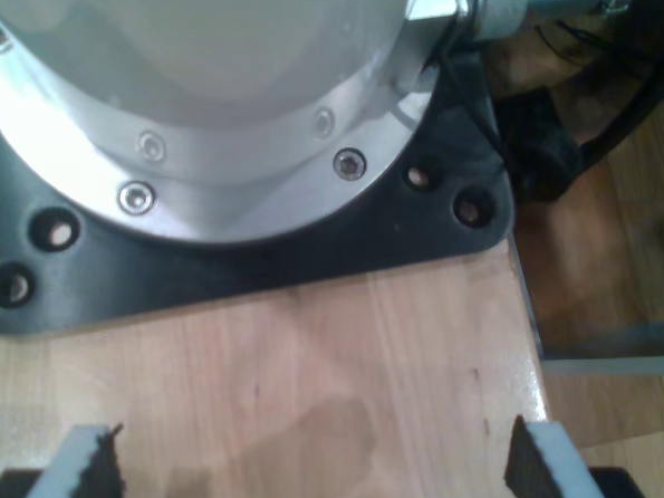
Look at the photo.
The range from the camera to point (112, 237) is 18.0 cm.
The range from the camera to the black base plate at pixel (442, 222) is 19.3 cm.
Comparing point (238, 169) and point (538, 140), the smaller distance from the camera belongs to point (238, 169).
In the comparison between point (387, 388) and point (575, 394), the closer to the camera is point (387, 388).
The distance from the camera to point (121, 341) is 18.0 cm.
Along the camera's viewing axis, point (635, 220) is 110.3 cm out.
